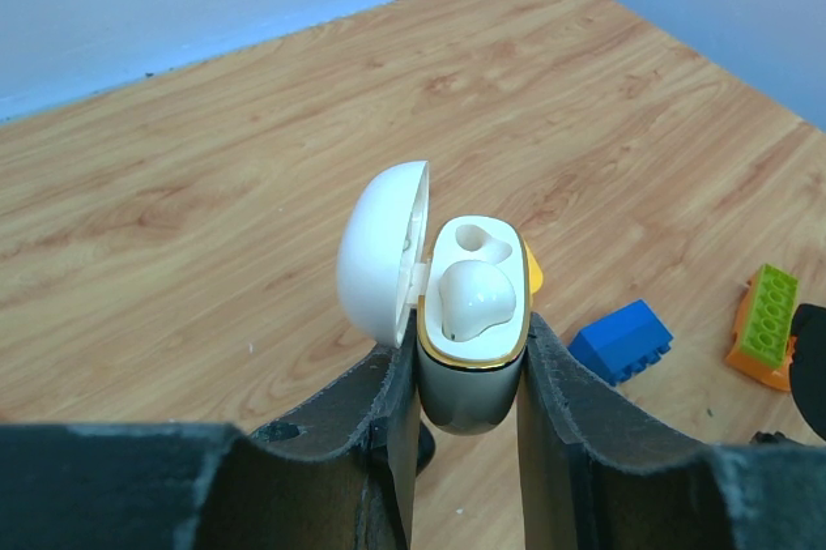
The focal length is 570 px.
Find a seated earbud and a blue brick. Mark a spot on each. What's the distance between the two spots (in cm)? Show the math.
Seated earbud: pixel (473, 286), depth ≈ 10.9 cm
Blue brick: pixel (620, 342), depth ≈ 40.5 cm
Gap across the image ≈ 11.7 cm
Depth gap = 40.5 - 10.9 = 29.6 cm
Distance = √(gap across the image² + depth gap²) = √(11.7² + 29.6²) = 31.8 cm
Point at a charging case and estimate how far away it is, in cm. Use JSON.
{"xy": [388, 282], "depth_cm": 10.1}
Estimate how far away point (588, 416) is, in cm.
8.6
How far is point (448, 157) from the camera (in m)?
0.54
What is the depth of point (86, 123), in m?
0.47
